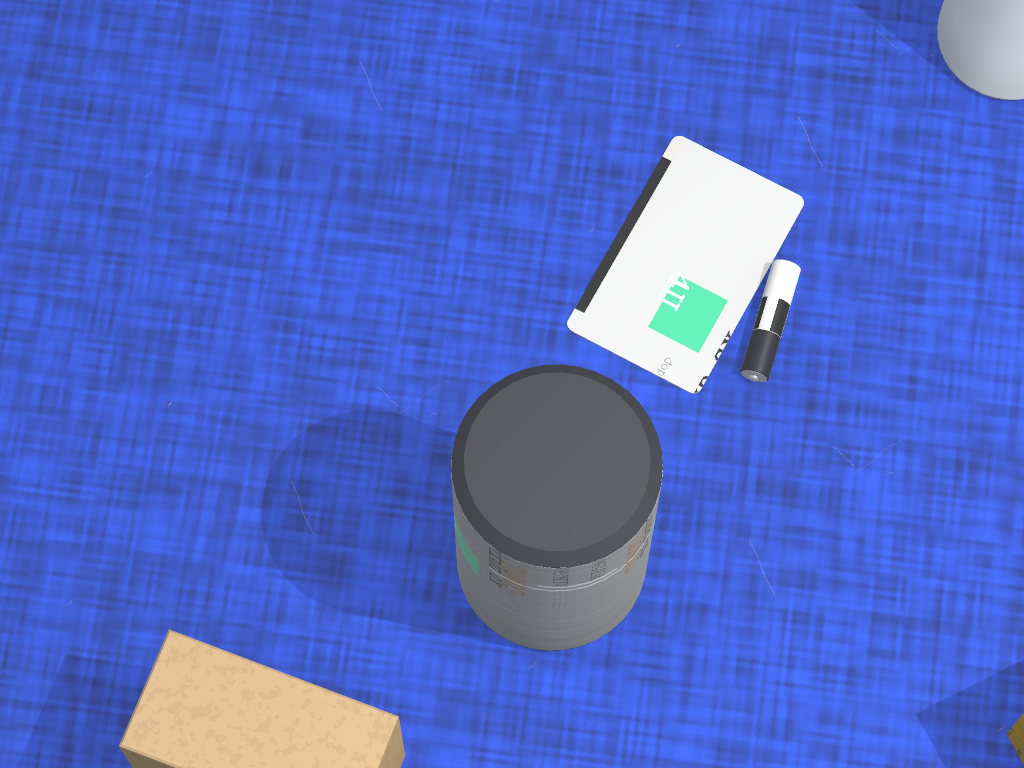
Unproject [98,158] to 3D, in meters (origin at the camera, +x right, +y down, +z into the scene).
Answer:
(-0.151, -0.082, 1.076)

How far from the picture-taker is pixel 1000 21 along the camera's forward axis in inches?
40.34

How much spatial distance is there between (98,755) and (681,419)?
235 millimetres

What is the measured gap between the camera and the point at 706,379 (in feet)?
3.443

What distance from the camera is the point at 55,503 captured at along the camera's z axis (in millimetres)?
1036

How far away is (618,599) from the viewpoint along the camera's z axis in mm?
979

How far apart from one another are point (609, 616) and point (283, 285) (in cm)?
17.6

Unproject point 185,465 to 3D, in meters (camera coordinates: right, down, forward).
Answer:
(-0.115, 0.029, 1.040)

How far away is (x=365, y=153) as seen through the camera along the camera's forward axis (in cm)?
107.7

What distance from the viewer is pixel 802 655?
3.343 feet

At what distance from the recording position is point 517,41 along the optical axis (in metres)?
1.091

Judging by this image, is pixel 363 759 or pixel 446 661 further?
pixel 446 661

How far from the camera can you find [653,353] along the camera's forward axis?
41.43 inches

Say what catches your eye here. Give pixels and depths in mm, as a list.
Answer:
- card (685, 264): 1063 mm
- can (554, 505): 909 mm

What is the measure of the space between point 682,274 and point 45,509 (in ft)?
0.794

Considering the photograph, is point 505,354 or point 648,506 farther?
point 505,354

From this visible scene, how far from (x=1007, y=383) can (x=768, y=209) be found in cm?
10.7
